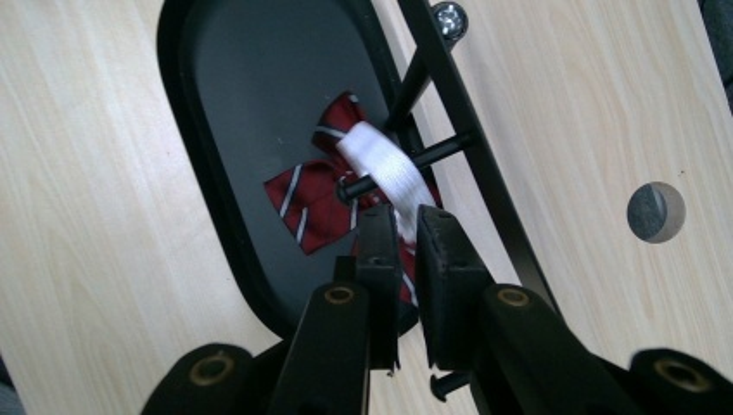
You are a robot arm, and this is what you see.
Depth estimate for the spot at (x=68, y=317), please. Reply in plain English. The camera sees the spot at (x=68, y=317) at a depth of 28.6 centimetres.
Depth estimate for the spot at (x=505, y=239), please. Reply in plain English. The camera sees the spot at (x=505, y=239) at a depth of 11.6 centimetres.
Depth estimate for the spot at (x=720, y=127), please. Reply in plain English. The camera sees the spot at (x=720, y=127) at a depth of 30.7 centimetres.
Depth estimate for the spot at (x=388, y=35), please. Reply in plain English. The camera sees the spot at (x=388, y=35) at a depth of 29.1 centimetres.
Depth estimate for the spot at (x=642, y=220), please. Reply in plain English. The camera sees the spot at (x=642, y=220) at a depth of 30.7 centimetres.
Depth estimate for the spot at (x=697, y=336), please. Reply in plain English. The camera sees the spot at (x=697, y=336) at a depth of 31.2 centimetres.
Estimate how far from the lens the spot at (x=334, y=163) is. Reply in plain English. From the lens, the spot at (x=334, y=163) is about 27.5 centimetres away.
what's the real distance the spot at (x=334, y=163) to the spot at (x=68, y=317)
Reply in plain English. The spot at (x=68, y=317) lies at a distance from the spot at (x=334, y=163) of about 23.6 centimetres.
